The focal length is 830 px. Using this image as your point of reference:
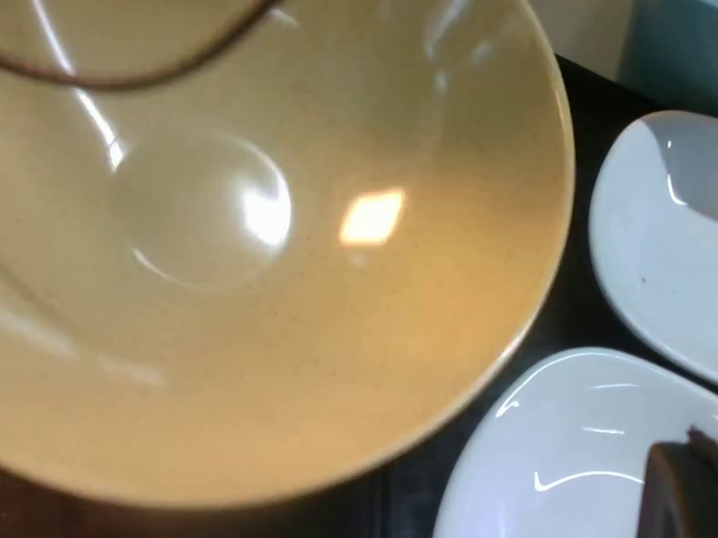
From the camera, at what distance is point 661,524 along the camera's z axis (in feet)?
0.303

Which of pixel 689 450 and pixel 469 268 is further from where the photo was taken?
pixel 469 268

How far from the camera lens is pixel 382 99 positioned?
0.304m

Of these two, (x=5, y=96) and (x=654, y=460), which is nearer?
(x=654, y=460)

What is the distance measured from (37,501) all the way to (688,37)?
291mm

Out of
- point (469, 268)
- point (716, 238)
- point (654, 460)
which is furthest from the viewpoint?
point (716, 238)

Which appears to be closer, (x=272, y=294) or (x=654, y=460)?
(x=654, y=460)

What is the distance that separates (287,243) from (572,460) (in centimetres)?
12.7

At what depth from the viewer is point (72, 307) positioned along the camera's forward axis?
0.263 m

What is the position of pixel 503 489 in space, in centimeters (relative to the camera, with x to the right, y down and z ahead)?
(4.8, 7.3, 26.9)

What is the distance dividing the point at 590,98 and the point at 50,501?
27.7 cm

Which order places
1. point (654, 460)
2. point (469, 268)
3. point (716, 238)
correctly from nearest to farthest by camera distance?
point (654, 460) → point (469, 268) → point (716, 238)

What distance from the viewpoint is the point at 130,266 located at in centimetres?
28.9

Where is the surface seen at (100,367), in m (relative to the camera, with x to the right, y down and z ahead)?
(-0.075, 0.029, 0.247)

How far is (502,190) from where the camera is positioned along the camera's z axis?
10.48 inches

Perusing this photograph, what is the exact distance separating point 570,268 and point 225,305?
14.1 cm

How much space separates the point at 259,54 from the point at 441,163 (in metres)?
0.082

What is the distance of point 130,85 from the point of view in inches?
12.17

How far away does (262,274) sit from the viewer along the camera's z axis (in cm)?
29.6

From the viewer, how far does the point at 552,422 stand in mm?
279

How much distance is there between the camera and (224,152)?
0.316 meters

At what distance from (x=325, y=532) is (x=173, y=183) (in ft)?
0.447

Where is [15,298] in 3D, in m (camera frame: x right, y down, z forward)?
(-0.101, 0.009, 0.252)
